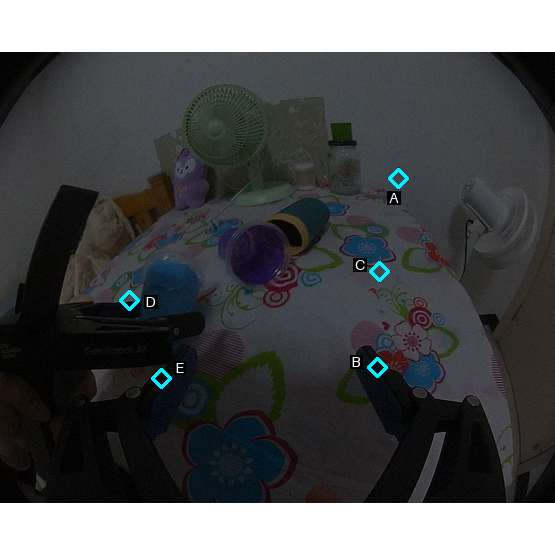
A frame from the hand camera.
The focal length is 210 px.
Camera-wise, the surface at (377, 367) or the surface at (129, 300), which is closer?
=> the surface at (377, 367)
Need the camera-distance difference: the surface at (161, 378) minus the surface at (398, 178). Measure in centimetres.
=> about -44.0 cm
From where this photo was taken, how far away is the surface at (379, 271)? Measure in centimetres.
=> about 23.9 cm
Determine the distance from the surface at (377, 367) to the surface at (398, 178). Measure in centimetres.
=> about 66.2 cm
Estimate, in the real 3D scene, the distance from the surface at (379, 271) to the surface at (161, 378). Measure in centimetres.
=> about 24.6 cm
